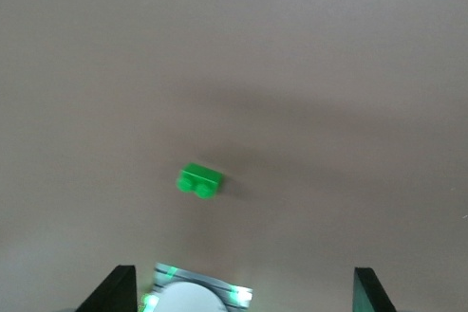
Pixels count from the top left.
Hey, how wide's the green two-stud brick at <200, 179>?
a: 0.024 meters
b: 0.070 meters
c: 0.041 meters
b
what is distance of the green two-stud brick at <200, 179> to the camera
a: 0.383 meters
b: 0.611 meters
b
